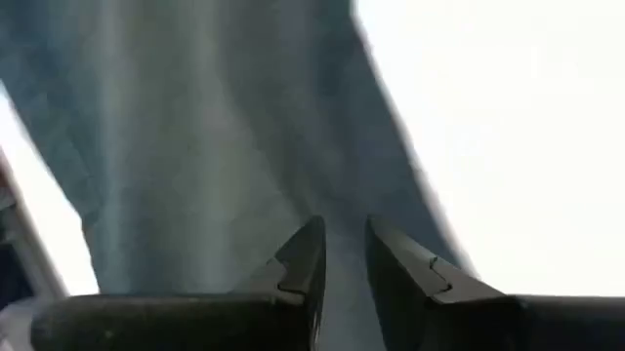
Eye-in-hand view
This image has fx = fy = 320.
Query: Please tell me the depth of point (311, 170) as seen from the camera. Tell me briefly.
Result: By my estimate, point (311, 170) is 5.9 inches from the camera.
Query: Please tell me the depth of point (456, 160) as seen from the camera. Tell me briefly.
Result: By my estimate, point (456, 160) is 6.3 inches from the camera.
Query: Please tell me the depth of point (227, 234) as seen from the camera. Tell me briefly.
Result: By my estimate, point (227, 234) is 6.3 inches from the camera.
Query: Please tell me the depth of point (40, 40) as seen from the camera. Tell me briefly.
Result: By my estimate, point (40, 40) is 6.6 inches from the camera.
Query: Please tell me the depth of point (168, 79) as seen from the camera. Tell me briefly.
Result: By my estimate, point (168, 79) is 6.2 inches from the camera.
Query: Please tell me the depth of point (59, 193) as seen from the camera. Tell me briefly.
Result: By my estimate, point (59, 193) is 8.2 inches from the camera.
